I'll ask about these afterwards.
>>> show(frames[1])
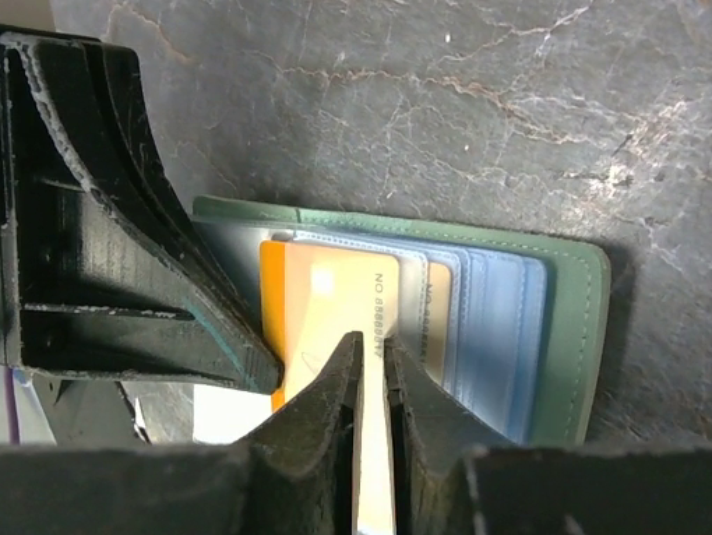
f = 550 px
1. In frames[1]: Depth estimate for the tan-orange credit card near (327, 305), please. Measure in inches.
6.6in.
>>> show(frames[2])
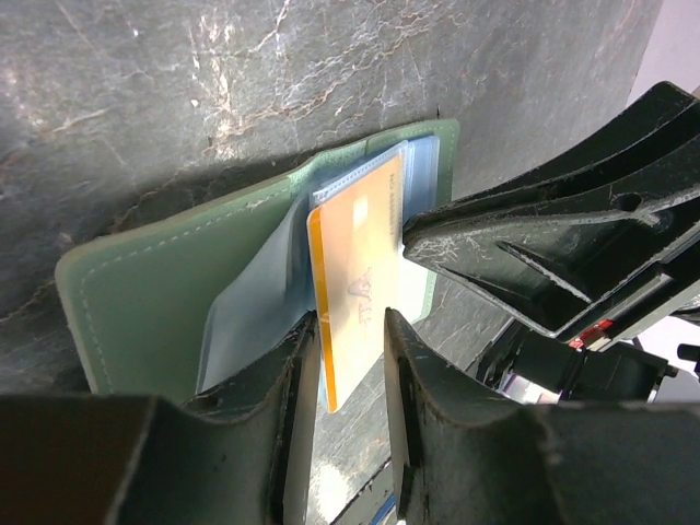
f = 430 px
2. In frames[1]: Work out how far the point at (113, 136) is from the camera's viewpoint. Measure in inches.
I'd say 6.8in.
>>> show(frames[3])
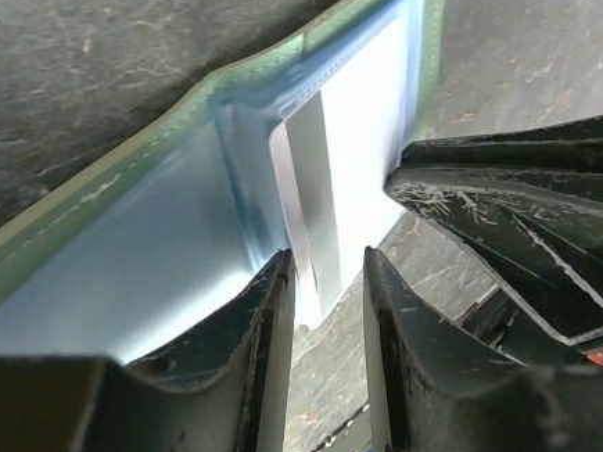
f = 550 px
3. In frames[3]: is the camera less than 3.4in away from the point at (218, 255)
no
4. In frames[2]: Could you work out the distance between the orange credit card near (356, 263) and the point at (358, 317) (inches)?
I get 0.9in.
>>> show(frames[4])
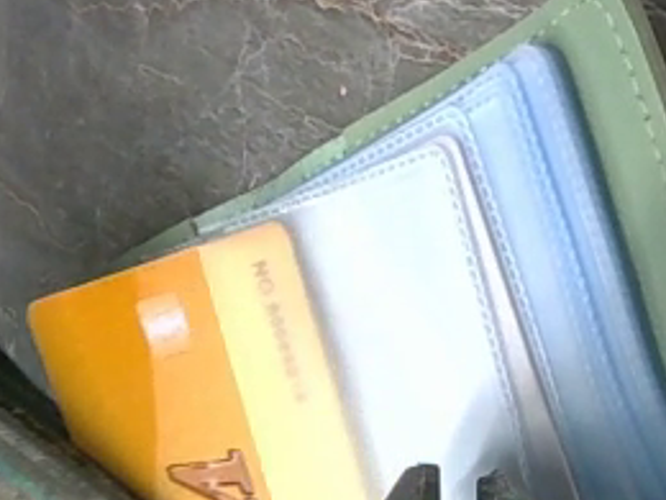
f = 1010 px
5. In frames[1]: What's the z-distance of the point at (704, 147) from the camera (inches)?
Approximately 4.1in.
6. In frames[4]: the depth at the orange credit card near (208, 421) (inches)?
About 7.0in.
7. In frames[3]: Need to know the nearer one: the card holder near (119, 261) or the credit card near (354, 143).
It looks like the card holder is nearer.
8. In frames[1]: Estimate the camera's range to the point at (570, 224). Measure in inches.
Maybe 4.9in.
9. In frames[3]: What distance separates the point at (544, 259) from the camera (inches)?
About 6.7in from the camera.
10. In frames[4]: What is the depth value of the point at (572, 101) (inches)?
I'd say 5.3in.
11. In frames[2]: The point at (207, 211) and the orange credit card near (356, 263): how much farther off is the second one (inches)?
Roughly 1.7in farther from the camera.
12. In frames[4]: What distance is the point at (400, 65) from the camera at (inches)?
It's about 6.5in away.
